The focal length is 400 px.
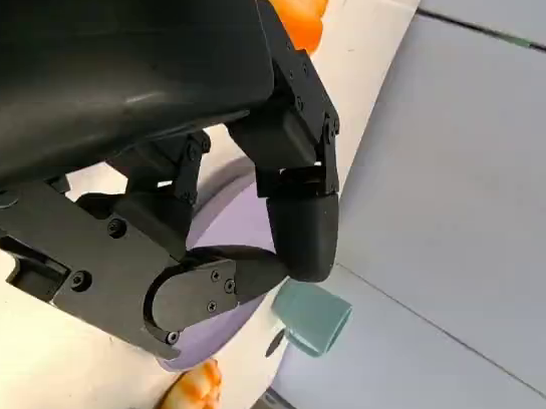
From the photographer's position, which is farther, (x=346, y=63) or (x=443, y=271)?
(x=443, y=271)

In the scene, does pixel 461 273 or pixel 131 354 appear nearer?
pixel 131 354

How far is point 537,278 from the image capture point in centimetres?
47.1

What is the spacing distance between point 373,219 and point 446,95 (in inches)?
7.75

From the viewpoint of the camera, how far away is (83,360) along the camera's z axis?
10.43 inches

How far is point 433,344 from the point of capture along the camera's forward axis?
0.58m

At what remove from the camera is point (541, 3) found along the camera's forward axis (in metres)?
0.41

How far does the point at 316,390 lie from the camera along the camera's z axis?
2.436 feet

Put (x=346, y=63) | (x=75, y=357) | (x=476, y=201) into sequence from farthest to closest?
(x=476, y=201) → (x=346, y=63) → (x=75, y=357)

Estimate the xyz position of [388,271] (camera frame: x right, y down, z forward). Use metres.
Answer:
(0.173, 0.100, 0.590)

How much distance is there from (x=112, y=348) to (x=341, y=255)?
41.2 centimetres

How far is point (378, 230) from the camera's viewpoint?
1.903 feet

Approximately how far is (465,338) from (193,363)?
39.3cm

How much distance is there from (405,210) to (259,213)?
27.7 cm

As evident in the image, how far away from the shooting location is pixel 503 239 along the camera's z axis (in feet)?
1.58

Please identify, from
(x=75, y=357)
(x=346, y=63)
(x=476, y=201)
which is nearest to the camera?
(x=75, y=357)

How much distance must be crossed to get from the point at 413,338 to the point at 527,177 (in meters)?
0.29

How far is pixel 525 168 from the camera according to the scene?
44.9 cm

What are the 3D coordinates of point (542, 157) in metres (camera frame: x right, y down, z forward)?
(0.304, -0.053, 0.436)

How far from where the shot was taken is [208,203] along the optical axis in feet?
0.89

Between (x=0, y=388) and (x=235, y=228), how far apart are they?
0.18 metres

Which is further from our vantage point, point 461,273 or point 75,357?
point 461,273

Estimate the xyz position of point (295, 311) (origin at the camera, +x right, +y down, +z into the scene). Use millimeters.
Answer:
(31, 145, 536)
